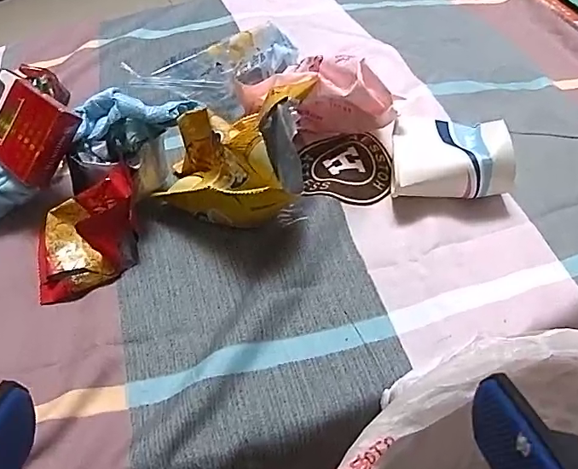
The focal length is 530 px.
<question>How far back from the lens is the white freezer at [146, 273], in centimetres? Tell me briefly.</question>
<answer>No white freezer in view, so I can't say.</answer>
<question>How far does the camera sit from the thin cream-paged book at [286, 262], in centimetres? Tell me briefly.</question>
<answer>I can't answer that: there isn't a thin cream-paged book in the photo.</answer>
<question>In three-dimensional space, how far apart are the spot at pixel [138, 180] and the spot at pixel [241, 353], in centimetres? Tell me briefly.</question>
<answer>It's about 13.0 cm.</answer>
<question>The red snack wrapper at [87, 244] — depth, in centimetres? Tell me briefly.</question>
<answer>Looks like 31.1 cm.</answer>
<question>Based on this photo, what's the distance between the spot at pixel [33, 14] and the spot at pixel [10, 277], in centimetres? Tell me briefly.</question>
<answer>Close to 192.6 cm.</answer>
